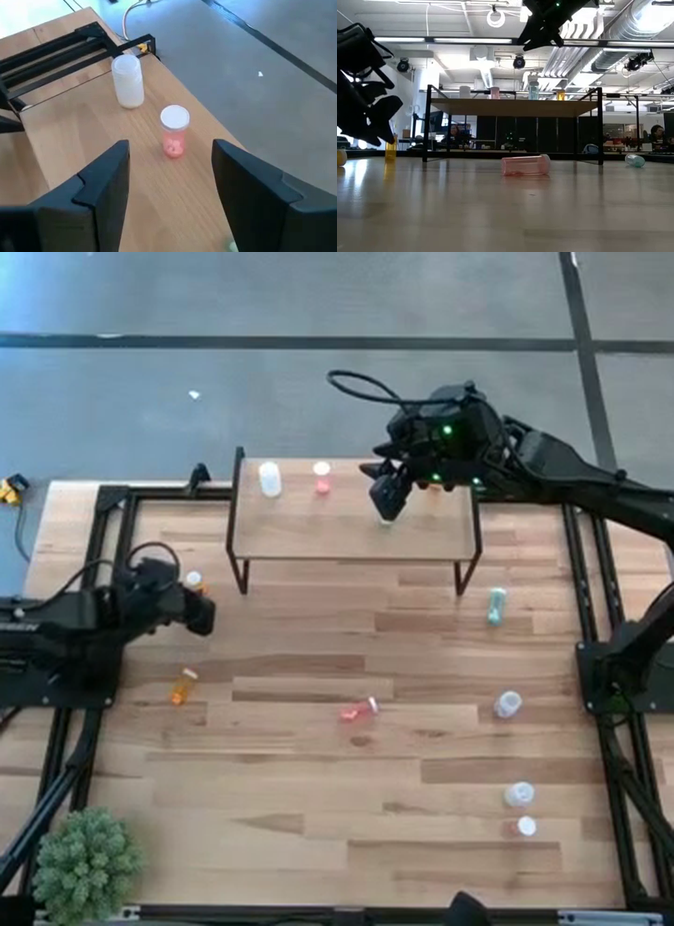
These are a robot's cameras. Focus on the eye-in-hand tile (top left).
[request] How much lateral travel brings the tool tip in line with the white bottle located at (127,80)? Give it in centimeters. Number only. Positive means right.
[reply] -4
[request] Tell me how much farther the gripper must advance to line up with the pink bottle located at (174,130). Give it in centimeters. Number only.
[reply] 12
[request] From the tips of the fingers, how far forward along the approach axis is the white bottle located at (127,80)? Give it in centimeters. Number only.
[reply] 19
